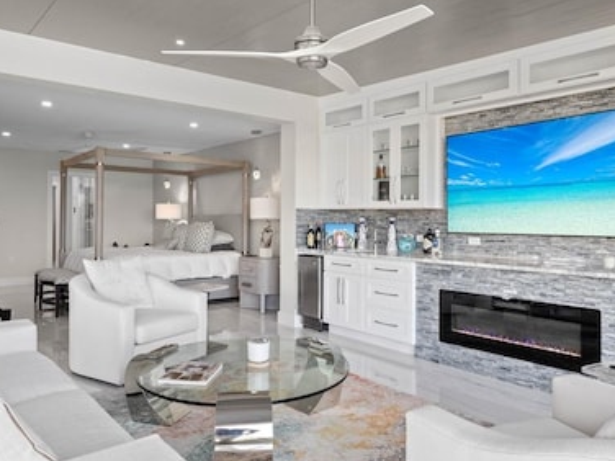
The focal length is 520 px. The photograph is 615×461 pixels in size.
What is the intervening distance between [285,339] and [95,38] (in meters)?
2.69

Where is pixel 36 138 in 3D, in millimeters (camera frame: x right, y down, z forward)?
(-4323, -1480, 8312)

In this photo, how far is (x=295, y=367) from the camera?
278cm

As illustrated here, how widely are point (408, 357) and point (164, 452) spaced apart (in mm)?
3501

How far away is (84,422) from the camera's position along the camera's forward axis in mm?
1936

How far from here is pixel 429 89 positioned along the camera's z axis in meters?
4.83

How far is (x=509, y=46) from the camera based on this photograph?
4085mm

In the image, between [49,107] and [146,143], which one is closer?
[49,107]

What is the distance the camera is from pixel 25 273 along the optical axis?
9517 millimetres

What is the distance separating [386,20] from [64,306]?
220 inches

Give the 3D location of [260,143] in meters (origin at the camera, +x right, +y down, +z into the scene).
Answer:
(-0.73, -1.38, 8.18)

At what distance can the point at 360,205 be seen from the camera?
5.52 m

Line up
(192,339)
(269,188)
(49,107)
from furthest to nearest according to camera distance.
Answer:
(269,188) > (49,107) > (192,339)

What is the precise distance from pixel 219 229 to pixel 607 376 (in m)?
7.08

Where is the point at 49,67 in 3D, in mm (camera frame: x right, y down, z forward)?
(-2011, -1272, 4044)

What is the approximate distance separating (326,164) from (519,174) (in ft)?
7.20

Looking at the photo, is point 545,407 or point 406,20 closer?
point 406,20

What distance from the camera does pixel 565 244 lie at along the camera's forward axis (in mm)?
4182

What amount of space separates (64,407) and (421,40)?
3.38 m

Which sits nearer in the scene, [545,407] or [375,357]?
[545,407]

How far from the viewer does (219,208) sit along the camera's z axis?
354 inches

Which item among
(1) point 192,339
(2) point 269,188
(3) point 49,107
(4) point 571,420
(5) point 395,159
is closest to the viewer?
(4) point 571,420

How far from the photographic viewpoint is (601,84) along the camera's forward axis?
376cm
